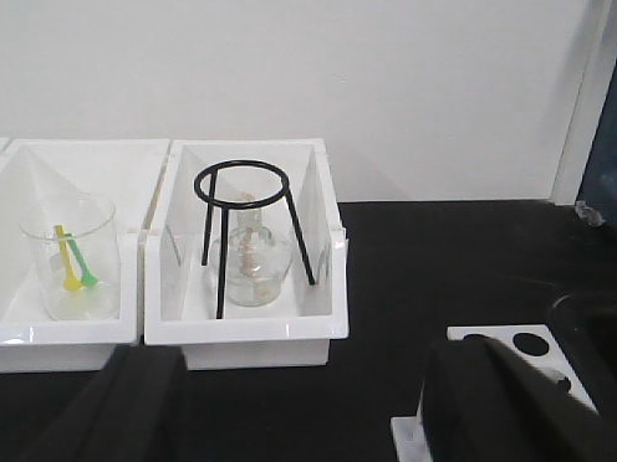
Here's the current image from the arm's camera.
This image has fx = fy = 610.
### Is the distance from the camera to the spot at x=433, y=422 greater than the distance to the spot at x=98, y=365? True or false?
false

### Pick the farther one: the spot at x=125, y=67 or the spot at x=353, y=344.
spot at x=125, y=67

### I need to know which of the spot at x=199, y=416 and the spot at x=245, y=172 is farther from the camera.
spot at x=245, y=172

